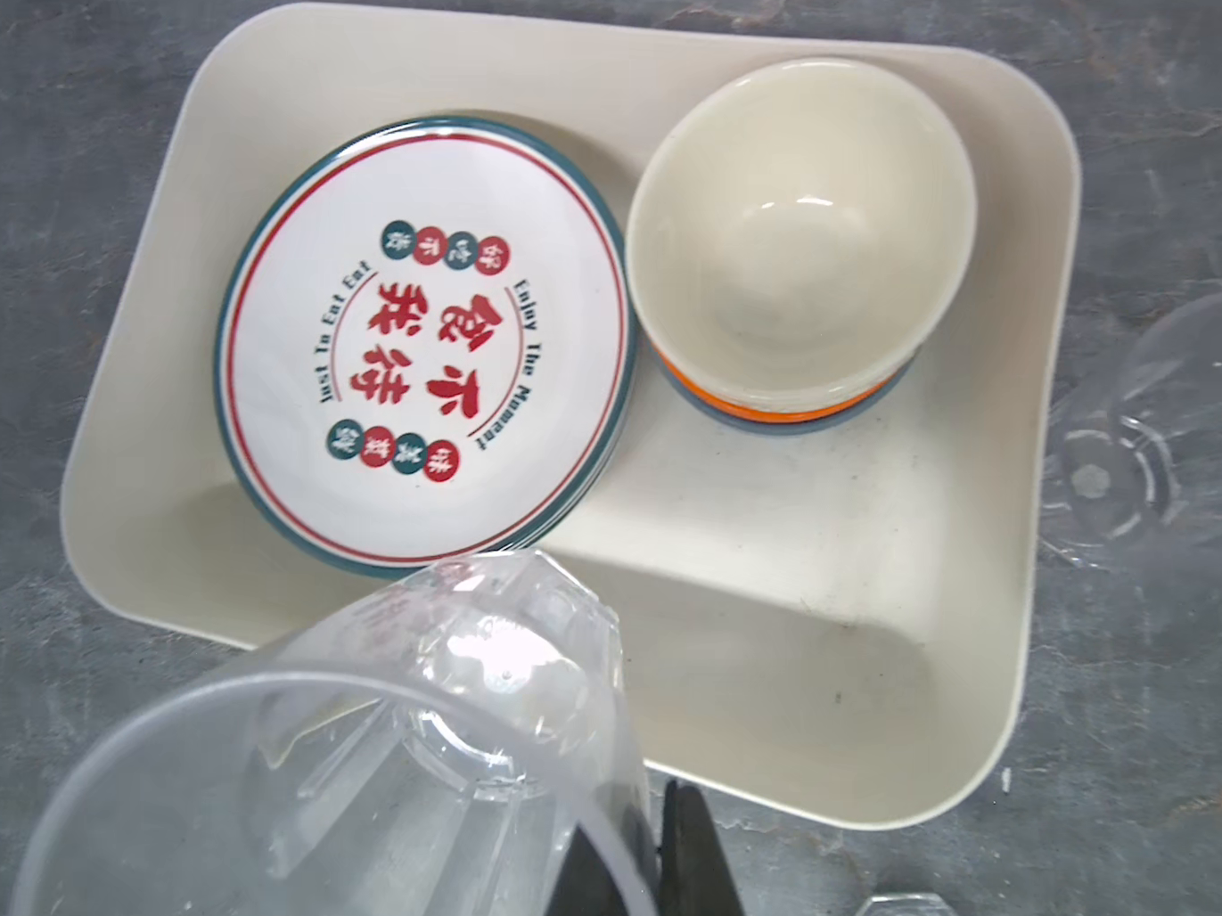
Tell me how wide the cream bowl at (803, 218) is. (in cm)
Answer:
Around 11.4 centimeters.
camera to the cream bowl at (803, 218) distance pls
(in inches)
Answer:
Around 9.7 inches.
